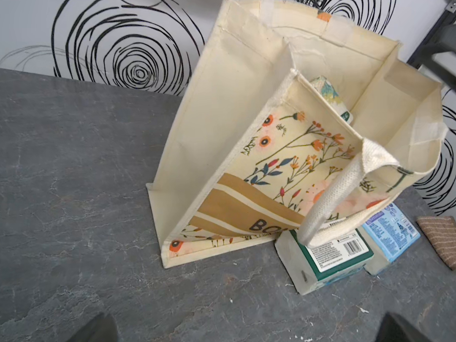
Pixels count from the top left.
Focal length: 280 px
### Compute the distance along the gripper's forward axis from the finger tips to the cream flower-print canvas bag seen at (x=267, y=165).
Roughly 21.8 cm

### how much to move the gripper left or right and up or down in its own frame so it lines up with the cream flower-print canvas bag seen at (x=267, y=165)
Right 2.0 cm / down 5.7 cm

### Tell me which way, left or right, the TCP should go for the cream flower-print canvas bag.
Right

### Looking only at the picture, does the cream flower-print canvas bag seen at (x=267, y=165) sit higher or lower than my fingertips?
Higher

